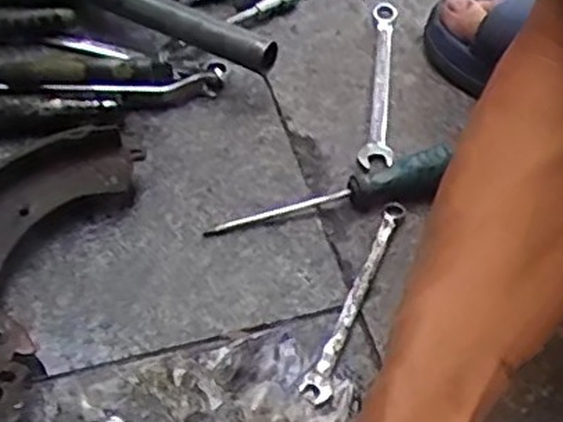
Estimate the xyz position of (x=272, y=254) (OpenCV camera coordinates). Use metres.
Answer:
(-0.006, 0.029, 0.509)

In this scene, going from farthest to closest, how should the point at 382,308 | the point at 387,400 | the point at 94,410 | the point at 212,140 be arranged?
the point at 212,140
the point at 382,308
the point at 94,410
the point at 387,400

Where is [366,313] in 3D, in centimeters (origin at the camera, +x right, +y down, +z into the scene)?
(5.3, 6.4, 48.3)

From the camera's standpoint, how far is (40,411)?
433 millimetres

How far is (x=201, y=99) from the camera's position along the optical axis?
59.1 centimetres

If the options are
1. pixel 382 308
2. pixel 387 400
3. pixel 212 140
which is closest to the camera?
pixel 387 400

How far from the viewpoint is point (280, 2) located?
2.151 feet

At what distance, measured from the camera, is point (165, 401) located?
1.407 ft

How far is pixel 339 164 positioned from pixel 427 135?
73 mm

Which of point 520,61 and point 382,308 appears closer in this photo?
point 520,61

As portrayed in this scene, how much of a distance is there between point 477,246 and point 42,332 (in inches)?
10.53

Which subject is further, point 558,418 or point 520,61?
point 558,418

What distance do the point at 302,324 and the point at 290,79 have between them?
21.5 centimetres

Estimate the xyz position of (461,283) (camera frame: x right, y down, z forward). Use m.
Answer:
(0.077, 0.031, 0.330)

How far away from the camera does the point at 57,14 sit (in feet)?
1.966

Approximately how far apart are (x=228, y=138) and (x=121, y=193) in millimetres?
98

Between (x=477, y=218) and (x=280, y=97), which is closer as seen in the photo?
(x=477, y=218)

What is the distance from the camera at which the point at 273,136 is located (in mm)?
569

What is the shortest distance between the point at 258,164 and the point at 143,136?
0.277 feet

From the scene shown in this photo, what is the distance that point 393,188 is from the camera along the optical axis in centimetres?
53.0

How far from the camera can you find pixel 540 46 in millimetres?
341

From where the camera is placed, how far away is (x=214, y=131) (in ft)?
1.894

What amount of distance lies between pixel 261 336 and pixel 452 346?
0.161m
